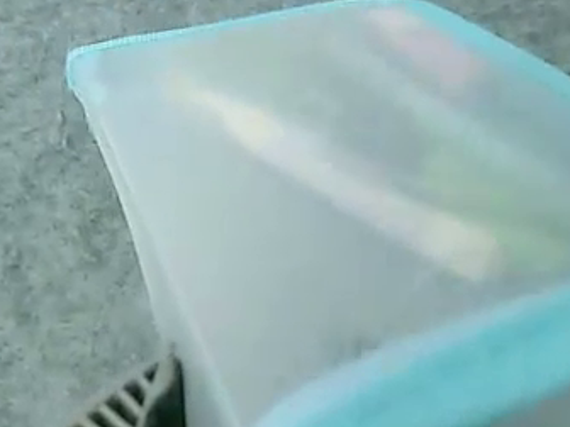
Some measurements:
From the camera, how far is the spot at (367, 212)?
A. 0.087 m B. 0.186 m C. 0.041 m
B
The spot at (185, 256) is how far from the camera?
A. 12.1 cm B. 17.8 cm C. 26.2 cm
B
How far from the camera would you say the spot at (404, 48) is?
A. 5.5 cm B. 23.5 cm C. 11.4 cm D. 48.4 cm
B
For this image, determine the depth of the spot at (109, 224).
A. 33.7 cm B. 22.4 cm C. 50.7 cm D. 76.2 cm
B
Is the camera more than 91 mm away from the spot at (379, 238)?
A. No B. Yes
B
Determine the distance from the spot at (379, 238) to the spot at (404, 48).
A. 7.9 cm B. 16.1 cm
A
